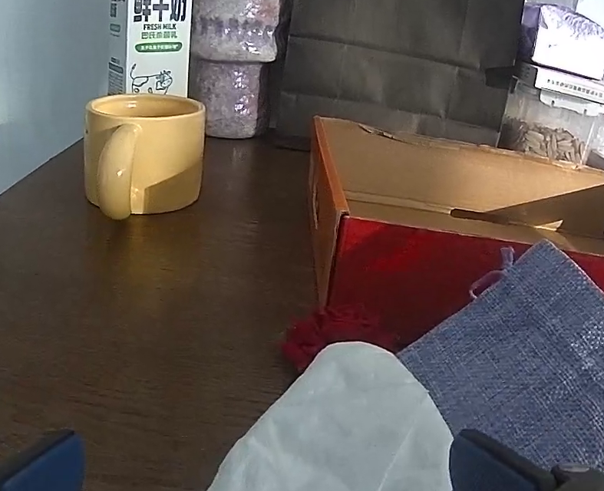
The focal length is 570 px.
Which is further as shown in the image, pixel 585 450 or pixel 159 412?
pixel 159 412

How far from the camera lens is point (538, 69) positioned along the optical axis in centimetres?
55.7

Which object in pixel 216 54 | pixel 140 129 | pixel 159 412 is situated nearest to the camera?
pixel 159 412

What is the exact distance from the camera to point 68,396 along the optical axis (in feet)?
0.771

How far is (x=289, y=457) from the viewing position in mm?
190

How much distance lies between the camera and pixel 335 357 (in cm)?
22.1

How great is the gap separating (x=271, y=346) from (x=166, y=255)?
4.51 inches

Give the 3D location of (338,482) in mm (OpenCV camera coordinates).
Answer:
(13, 78, 180)

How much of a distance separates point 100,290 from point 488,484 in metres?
0.262

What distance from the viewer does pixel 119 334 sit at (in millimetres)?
285

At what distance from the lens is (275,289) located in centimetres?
34.7

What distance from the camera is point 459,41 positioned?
595 millimetres

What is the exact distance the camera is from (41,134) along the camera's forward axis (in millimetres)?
773

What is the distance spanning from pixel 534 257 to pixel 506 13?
18.11 inches

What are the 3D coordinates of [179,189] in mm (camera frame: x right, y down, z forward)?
(-94, -44, 436)

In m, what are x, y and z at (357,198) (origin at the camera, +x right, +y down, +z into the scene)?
(0.049, -0.042, 0.503)

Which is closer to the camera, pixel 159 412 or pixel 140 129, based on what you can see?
pixel 159 412

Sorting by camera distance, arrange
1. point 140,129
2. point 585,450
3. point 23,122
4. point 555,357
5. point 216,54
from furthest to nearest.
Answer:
point 23,122
point 216,54
point 140,129
point 555,357
point 585,450

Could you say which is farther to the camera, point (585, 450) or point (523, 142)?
point (523, 142)

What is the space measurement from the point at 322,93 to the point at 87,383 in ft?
1.526

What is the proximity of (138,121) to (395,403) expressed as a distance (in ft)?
0.926

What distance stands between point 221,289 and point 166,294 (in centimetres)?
3.3

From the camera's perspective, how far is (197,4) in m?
0.581
